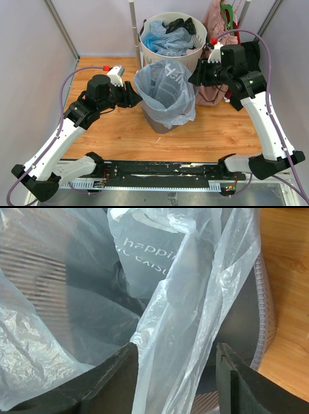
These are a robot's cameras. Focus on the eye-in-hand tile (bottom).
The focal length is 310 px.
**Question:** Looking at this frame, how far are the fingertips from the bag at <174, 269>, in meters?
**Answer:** About 0.053 m.

